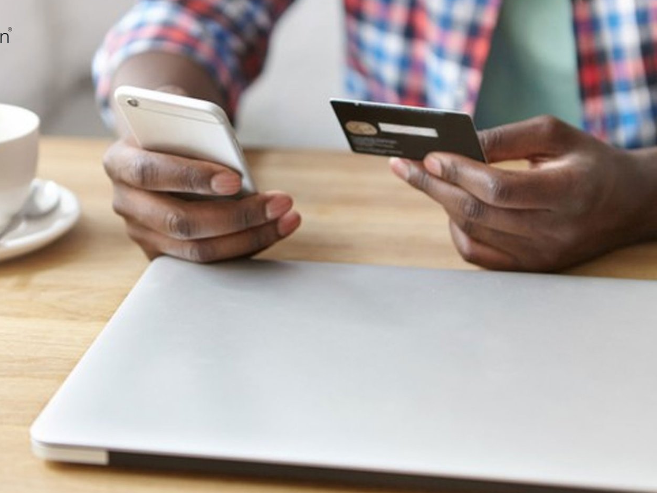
(1) How long is the black credit card at <407, 129> at its longest point?
A) 4 cm
B) 8 cm
C) 17 cm
Solution: B)
(2) depth from camera for the metal spoon
A) 102 cm
B) 64 cm
C) 40 cm
Solution: A)
